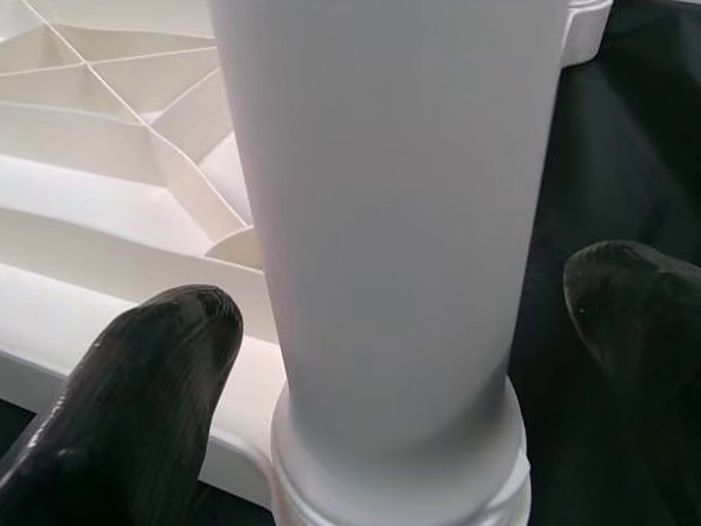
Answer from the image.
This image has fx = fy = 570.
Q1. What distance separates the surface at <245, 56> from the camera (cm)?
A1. about 6.0 cm

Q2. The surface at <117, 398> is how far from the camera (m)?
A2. about 0.064 m

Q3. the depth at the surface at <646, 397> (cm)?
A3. about 7.3 cm

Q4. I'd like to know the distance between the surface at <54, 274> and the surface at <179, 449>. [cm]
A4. about 14.1 cm

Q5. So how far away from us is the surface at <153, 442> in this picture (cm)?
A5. about 6.5 cm

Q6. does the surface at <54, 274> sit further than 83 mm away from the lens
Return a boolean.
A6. true

